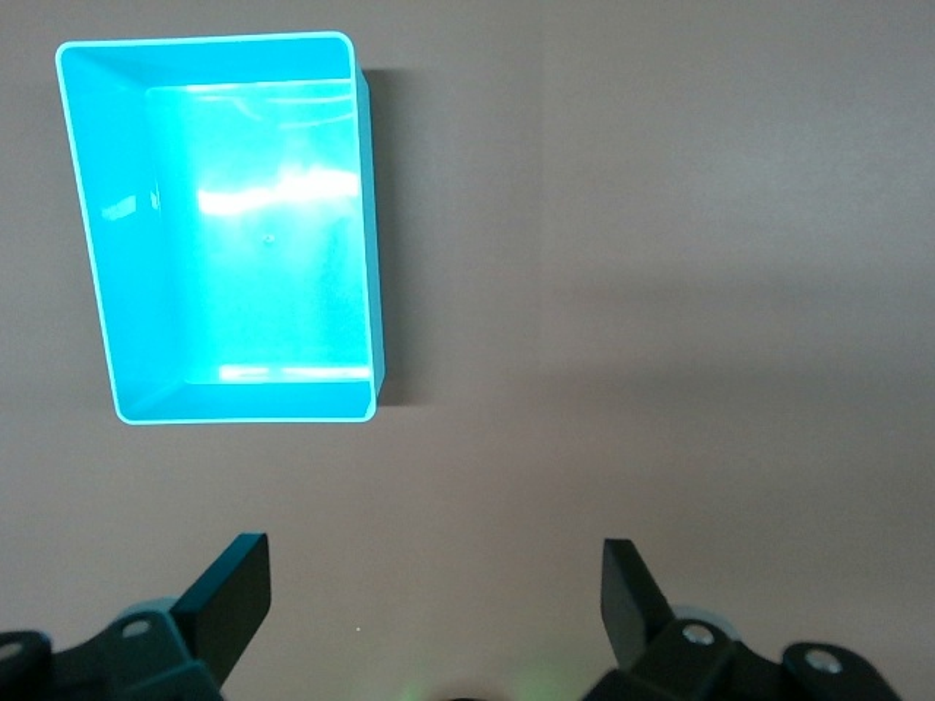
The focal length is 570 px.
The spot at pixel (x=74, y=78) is 9 cm above the tabletop.
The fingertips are 43 cm off the tabletop.
